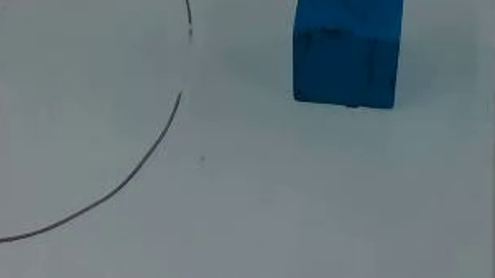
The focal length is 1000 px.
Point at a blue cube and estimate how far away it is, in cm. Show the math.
Pixel: (351, 32)
Opposite edges: (293, 29), (399, 37)
Apparent size = sqrt((399 - 293)^2 + (37 - 29)^2) = 106 px
Real size: about 4.7 cm
Depth = focal length * real size / apparent size = 1000 * 4.7 / 106 = 44.3 cm
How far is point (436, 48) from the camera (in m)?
0.501
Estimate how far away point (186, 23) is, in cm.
52.4
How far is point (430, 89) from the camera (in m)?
0.484
